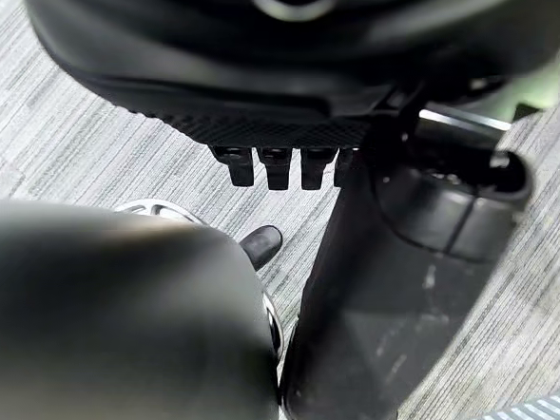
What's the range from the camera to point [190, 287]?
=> around 100 mm
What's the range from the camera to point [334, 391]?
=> around 76 mm
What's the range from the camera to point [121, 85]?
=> around 65 mm
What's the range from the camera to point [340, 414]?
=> around 81 mm
